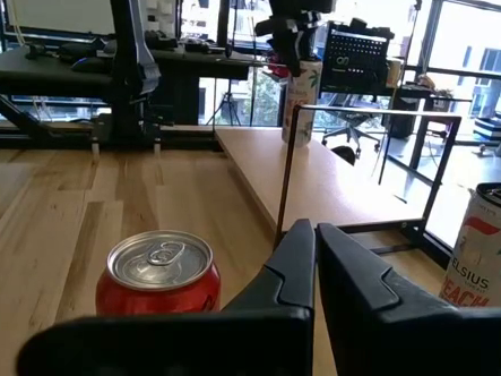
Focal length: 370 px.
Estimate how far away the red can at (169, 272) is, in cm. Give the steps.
Real size ≈ 5.5 cm
Endpoints: (104, 272), (217, 272)
Size in the image = 217 − 104 = 113 px
Depth = focal length × real size / size in the image = 370 × 5.5 / 113 = 18.0 cm
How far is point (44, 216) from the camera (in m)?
0.442
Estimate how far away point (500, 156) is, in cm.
426.6
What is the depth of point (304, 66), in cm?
64.1
